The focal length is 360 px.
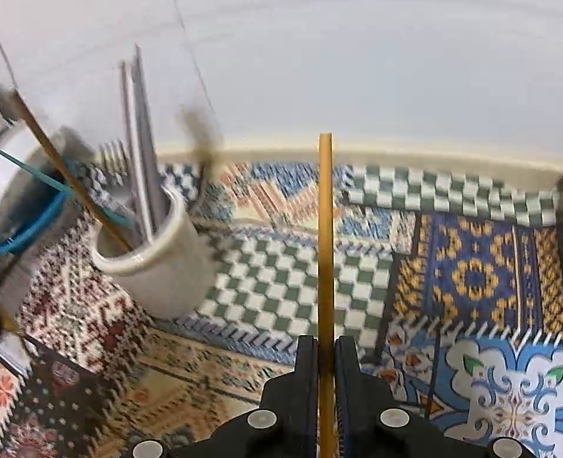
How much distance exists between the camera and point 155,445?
0.066 meters

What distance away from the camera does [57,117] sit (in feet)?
1.551

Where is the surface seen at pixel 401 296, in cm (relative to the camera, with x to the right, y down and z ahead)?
(10.1, 5.6, 29.0)

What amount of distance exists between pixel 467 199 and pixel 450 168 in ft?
0.121

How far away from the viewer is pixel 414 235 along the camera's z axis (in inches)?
12.97

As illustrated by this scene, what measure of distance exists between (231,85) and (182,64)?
0.062 metres

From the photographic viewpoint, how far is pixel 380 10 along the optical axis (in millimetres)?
263

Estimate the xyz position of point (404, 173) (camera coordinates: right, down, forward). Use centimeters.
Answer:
(12.7, -6.0, 36.1)

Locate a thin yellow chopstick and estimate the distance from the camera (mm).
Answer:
(326,246), 132 mm

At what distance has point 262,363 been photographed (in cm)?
27.8

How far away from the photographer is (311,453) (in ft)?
0.219

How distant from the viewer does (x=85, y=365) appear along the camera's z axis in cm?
31.2

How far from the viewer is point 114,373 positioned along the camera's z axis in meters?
0.300

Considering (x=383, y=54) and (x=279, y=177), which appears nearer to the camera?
(x=383, y=54)

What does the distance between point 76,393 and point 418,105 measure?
439mm

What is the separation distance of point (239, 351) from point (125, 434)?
0.426 ft

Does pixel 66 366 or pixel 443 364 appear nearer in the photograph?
pixel 443 364

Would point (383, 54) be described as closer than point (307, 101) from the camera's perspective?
Yes
